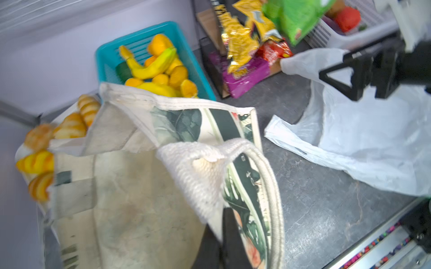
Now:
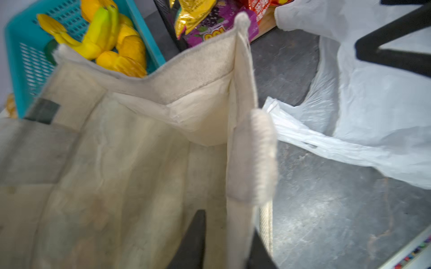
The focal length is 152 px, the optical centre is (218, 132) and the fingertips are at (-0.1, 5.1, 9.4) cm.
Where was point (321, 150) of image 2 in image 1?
[309, 156]
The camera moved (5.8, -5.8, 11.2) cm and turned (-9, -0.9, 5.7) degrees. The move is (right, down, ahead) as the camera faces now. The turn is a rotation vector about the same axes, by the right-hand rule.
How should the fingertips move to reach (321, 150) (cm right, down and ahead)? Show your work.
Match in image 1: (309, 156)
Lens distortion: small, but non-square pixels can throw off triangulation
Depth ≈ 27.4 cm
Right of the camera = (x - centre x) * depth / focal length = (321 - 218) * 27.4 / 152 = 18.6 cm
Down from the camera = (y - centre y) * depth / focal length = (150 - 132) * 27.4 / 152 = 3.2 cm
From the fingertips = (right, down, depth) - fingertips = (18.6, 3.2, 27.4) - (-0.1, 5.1, 9.4) = (18.7, -1.9, 18.0) cm
Would closing now pinch that exact spot? no
